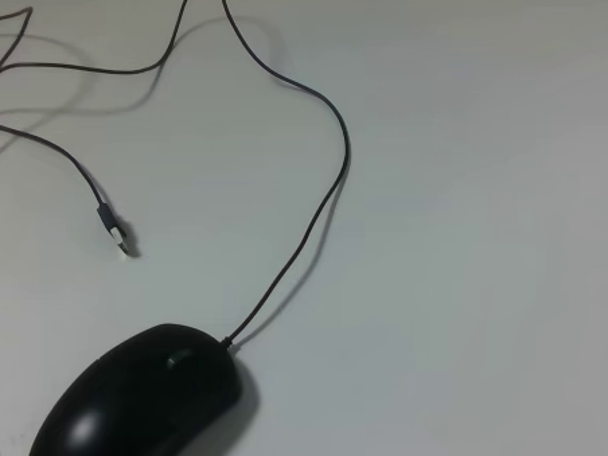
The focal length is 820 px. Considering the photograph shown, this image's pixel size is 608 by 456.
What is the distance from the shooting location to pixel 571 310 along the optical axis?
0.44m

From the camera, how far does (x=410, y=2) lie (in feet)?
2.07

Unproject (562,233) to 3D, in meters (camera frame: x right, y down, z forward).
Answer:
(0.149, 0.003, 0.479)

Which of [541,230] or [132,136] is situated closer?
[541,230]

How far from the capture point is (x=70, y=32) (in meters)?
0.61

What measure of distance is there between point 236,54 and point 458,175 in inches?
7.47

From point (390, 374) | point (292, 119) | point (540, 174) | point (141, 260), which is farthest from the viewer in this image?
point (292, 119)

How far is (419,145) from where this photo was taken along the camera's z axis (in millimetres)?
528

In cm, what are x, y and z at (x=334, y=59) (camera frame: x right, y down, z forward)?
(2.1, -11.9, 58.7)

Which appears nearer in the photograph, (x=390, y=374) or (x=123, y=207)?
(x=390, y=374)

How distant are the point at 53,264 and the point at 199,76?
0.18 m

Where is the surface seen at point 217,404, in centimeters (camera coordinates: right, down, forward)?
(-4.1, 8.4, 38.7)

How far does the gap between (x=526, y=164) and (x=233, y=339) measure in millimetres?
217

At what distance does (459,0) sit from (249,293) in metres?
0.31

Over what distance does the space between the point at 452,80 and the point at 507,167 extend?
88mm

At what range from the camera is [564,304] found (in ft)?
1.46

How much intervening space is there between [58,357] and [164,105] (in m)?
0.20

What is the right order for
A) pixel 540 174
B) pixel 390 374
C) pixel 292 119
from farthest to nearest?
pixel 292 119
pixel 540 174
pixel 390 374

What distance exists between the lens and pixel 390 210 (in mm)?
493

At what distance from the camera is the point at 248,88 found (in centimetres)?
56.9

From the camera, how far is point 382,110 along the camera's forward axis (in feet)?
1.81

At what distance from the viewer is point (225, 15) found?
2.050 feet

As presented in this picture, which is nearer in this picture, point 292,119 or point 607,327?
point 607,327
